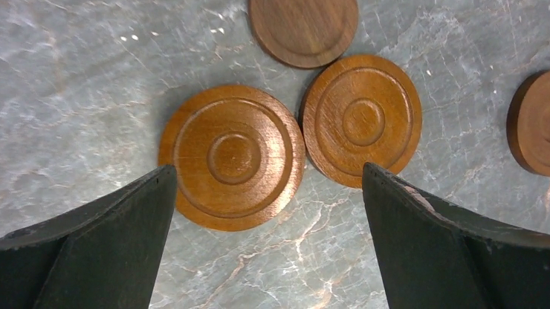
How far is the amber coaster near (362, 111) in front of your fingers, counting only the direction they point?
10.1 cm
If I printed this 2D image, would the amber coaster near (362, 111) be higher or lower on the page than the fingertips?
Higher
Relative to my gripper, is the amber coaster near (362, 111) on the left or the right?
Right
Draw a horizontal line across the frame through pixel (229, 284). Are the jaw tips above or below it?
Above
